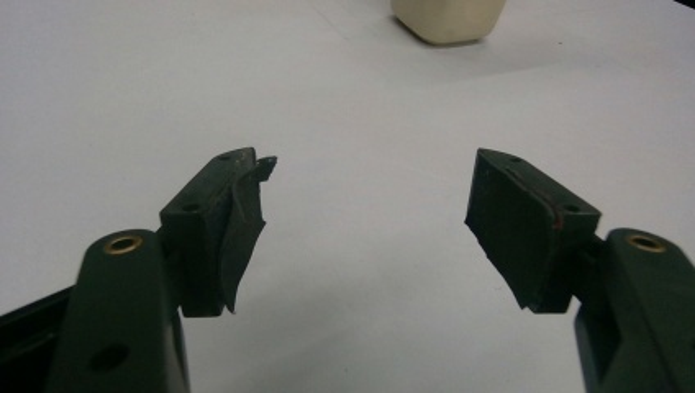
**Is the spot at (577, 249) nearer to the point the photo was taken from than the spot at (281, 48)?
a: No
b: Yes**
b: Yes

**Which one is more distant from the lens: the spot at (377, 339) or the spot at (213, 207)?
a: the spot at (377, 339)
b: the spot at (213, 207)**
a: the spot at (377, 339)

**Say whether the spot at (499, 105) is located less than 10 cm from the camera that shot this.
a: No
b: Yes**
a: No

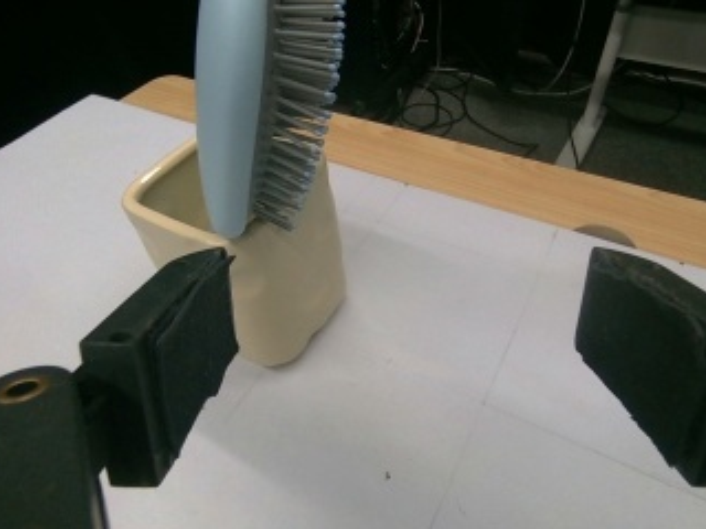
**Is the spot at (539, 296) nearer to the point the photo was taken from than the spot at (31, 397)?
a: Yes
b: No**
b: No

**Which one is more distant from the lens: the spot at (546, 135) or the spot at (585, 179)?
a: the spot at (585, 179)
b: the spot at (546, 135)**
b: the spot at (546, 135)

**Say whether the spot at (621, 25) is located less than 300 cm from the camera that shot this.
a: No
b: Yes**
b: Yes

